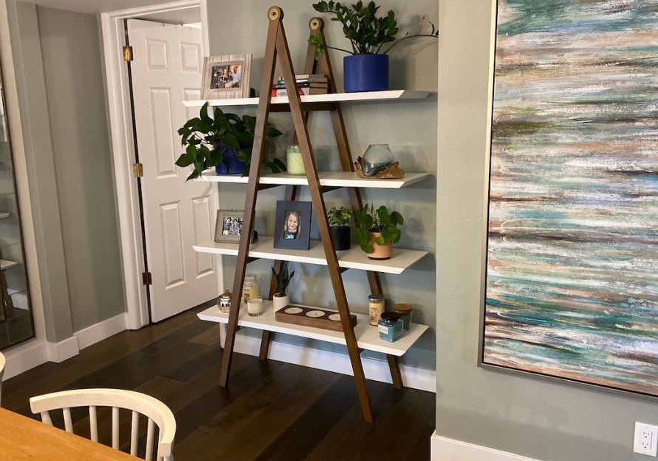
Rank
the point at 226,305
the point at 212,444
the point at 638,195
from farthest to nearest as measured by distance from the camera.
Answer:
the point at 226,305 → the point at 212,444 → the point at 638,195

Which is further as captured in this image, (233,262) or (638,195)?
(233,262)

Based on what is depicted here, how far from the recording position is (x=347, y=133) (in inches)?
119

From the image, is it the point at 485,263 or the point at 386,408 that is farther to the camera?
the point at 386,408

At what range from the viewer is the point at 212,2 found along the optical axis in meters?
3.25

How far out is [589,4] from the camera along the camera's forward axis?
1.84 meters

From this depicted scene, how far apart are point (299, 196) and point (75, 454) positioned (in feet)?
7.02

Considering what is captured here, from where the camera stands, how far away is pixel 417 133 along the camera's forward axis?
284cm

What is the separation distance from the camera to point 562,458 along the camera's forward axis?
2.15 meters

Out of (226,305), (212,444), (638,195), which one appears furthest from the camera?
(226,305)

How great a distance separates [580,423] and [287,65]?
6.19 feet

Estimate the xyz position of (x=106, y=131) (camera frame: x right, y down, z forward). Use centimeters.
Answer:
(-145, -65, 379)

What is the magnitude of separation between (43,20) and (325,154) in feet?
5.97

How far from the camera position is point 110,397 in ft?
4.71

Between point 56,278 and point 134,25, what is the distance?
5.46 feet

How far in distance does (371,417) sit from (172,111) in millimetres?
2549

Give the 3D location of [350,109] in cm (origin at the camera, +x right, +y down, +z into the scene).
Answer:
(11, -62, 299)

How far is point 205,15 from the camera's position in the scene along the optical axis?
10.8ft

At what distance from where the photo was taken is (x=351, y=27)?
267 centimetres

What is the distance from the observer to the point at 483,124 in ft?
6.82

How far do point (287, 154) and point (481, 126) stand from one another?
1173 millimetres

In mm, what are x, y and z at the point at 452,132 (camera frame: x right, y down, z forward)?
(451, -357, 2145)
